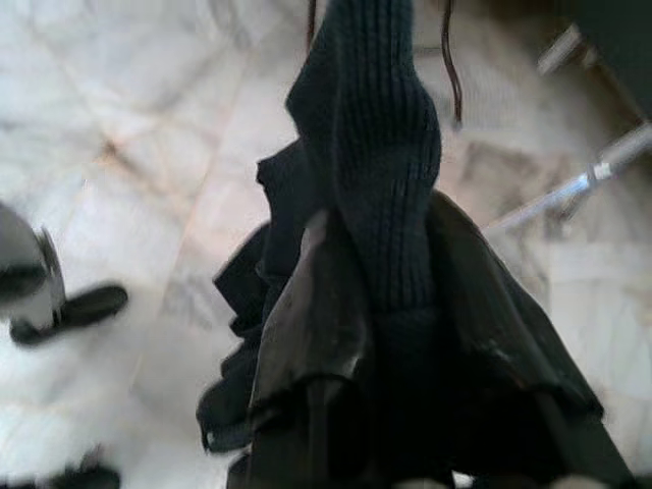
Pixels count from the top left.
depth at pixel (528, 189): 1160 millimeters
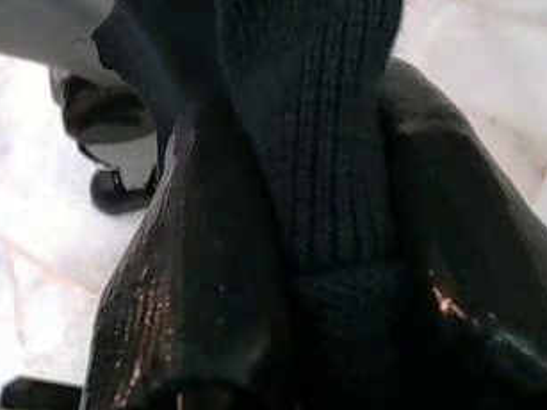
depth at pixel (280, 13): 63 millimeters
